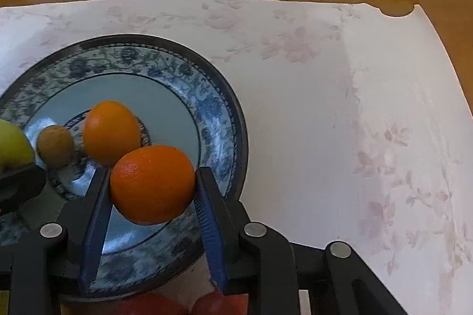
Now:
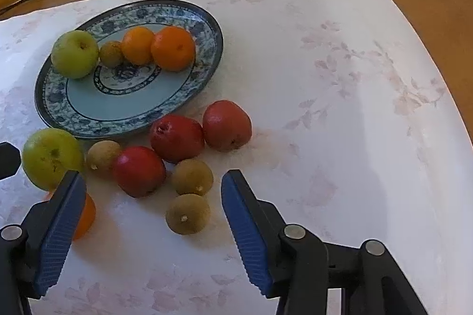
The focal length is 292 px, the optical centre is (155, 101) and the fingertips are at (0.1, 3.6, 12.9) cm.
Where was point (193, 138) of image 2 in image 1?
out of view
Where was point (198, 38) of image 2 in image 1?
[208, 128]
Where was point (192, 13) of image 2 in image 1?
[205, 78]
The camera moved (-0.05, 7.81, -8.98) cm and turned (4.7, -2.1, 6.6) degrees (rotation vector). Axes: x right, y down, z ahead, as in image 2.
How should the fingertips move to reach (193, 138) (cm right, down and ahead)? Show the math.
Match in image 1: out of view, so can't triangulate
Depth ≈ 16.9 cm
Right of the camera = (x - centre x) × depth / focal length = (193 - 155) × 16.9 / 292 = 2.2 cm
Down from the camera = (y - centre y) × depth / focal length = (138 - 101) × 16.9 / 292 = 2.1 cm
Offset = (right, down, depth) - fingertips = (2.2, 2.1, 16.9) - (0.1, 3.6, 12.9) = (2.1, -1.5, 4.0) cm
Between the fingers? no
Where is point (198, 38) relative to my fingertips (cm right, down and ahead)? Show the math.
Match in image 1: (208, 128)
Lens distortion: small
Corrected for the turn = (208, 128) rotated by (-4.7, 2.1, -6.6) degrees = (224, 146)
Disparity in y = 146 - 38 = 108 px
Pixels from centre = 146 - 101 = 45 px
Depth = (focal length × move down - pixels from centre × move ahead) / disparity = (292 × 7.81 - 45 × (-8.98)) / 108 = (2280.52 - (-404.1)) / 108 = 2684.62 / 108 = 24.9 cm
Right of the camera ≈ 3.7 cm
Down from the camera ≈ -5.5 cm
Offset = (right, down, depth) - fingertips = (3.7, -5.5, 24.9) - (0.1, 3.6, 12.9) = (3.6, -9.1, 12.0) cm
Between the fingers? no
